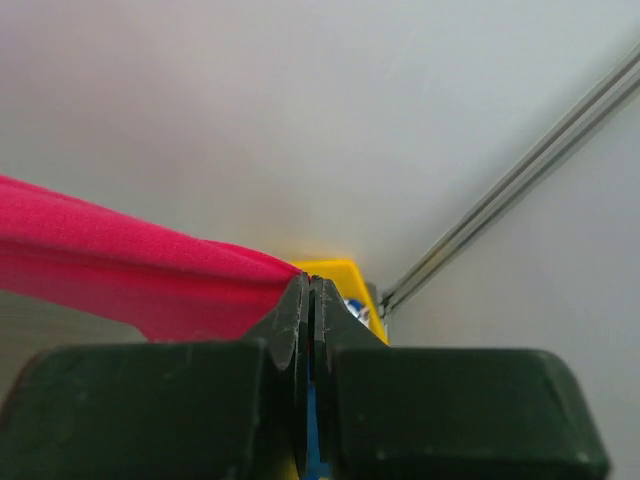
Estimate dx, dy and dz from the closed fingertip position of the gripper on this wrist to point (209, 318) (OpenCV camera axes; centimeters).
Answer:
(-4.4, 1.5, 1.5)

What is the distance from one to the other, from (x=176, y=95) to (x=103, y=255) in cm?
38.0

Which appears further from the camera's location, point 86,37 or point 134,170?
point 134,170

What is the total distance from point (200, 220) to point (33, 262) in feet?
1.64

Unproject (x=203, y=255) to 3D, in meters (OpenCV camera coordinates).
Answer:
(-0.046, 0.006, 0.151)

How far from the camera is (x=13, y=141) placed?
516 mm

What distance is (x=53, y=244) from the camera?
0.14 metres

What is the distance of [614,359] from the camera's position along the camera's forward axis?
15.67 inches

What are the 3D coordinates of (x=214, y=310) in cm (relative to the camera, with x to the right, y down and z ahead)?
(-4.4, 2.9, 16.2)

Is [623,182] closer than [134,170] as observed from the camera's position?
Yes

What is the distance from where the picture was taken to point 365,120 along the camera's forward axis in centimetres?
50.0

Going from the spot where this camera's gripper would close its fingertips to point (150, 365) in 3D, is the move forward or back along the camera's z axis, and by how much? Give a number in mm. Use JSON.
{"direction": "back", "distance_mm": 116}

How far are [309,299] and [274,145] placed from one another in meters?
0.44

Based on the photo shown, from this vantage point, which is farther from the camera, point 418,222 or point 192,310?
point 418,222

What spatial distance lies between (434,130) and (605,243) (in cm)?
23.8

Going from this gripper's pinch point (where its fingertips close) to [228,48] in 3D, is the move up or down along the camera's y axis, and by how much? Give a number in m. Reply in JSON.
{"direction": "up", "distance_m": 0.228}

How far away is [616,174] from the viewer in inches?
17.35

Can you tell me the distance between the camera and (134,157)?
539 millimetres

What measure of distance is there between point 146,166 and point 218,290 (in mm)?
463

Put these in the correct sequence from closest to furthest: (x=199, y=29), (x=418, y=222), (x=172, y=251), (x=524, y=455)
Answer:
(x=524, y=455) → (x=172, y=251) → (x=199, y=29) → (x=418, y=222)

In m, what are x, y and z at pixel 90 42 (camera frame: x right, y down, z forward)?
(-0.250, -0.213, 0.420)

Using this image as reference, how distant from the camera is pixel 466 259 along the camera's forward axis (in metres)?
0.63

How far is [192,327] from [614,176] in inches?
19.27

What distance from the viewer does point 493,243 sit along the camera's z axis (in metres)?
0.59

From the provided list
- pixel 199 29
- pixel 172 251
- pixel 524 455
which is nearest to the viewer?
pixel 524 455

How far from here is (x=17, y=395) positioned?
0.03 meters

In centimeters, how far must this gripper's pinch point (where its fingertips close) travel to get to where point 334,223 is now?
50.4
